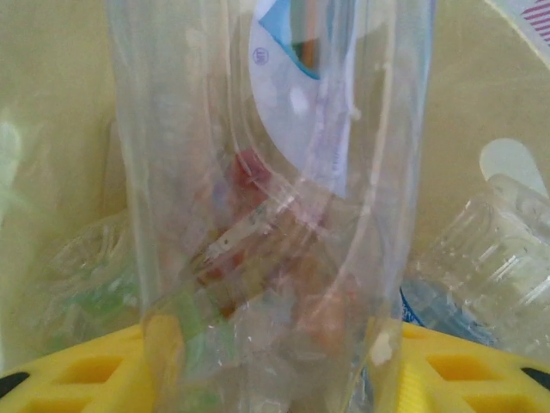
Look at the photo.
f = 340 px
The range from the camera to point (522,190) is 0.18 metres.
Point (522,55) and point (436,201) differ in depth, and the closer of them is point (522,55).
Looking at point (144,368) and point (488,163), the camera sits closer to point (144,368).
